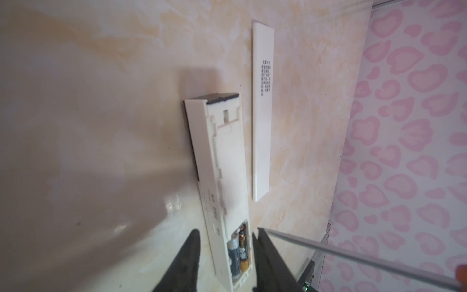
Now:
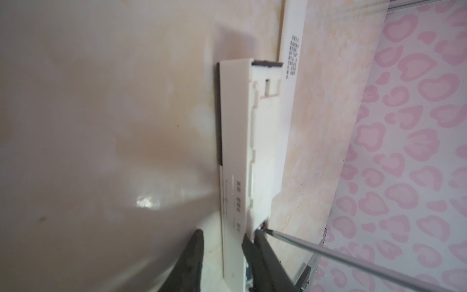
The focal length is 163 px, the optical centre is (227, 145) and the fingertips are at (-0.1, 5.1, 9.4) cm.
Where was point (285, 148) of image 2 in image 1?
[268, 153]
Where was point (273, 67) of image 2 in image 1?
[228, 100]
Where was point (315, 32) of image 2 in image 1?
[288, 49]
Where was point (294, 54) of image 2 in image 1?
[267, 74]
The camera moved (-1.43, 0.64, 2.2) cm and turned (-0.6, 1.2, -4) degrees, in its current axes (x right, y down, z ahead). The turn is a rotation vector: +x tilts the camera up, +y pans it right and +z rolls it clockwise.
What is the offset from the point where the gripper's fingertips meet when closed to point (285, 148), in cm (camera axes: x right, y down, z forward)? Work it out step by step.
In image 1: (268, 153)
Lens distortion: small
Without the rotation = (268, 153) rotated by (0.6, -1.2, 4) degrees = (264, 154)
Shift in x = 264 − 285 = -21 px
Pixels from centre = 264 − 227 = 37 px
Depth = (focal length × move right − pixels from centre × move ahead) / shift = (163 × (-1.43) − 37 × 2.2) / (-21) = (-233.09 − 81.4) / (-21) = -314.49 / (-21) = 15.0 cm
Right of the camera = (x − centre x) × depth / focal length = (285 − 227) × 15.0 / 163 = 5.3 cm
Down from the camera = (y − centre y) × depth / focal length = (148 − 145) × 15.0 / 163 = 0.3 cm
Offset = (right, down, depth) − fingertips = (5.3, 0.3, 15.0) − (-0.1, 5.1, 9.4) = (5.4, -4.8, 5.6) cm
Between the fingers? no
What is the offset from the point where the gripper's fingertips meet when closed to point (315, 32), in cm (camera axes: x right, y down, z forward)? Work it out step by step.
In image 1: (288, 49)
Lens distortion: small
Without the rotation = (288, 49) rotated by (0.6, -1.2, 4) degrees = (291, 52)
Shift in x = 291 − 315 = -24 px
Pixels from centre = 291 − 227 = 64 px
Depth = (focal length × move right − pixels from centre × move ahead) / shift = (163 × (-1.43) − 64 × 2.2) / (-24) = (-233.09 − 140.8) / (-24) = -373.89 / (-24) = 15.6 cm
Right of the camera ≈ 8.5 cm
Down from the camera ≈ -10.2 cm
Offset = (right, down, depth) − fingertips = (8.5, -10.2, 15.6) − (-0.1, 5.1, 9.4) = (8.6, -15.3, 6.2) cm
Between the fingers? no
